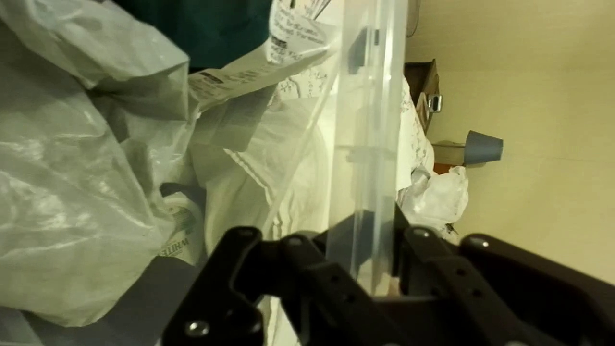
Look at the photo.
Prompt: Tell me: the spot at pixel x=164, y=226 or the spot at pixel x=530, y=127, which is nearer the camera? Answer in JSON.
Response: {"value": "spot at pixel x=164, y=226"}

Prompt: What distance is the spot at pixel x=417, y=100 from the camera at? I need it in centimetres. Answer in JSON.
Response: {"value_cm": 213.0}

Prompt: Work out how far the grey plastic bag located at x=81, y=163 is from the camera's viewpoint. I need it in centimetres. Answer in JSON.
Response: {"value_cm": 20.0}

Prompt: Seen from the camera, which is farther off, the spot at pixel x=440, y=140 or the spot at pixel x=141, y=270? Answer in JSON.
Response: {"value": "spot at pixel x=440, y=140"}

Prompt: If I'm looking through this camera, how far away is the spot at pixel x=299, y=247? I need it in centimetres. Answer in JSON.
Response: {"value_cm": 11.7}

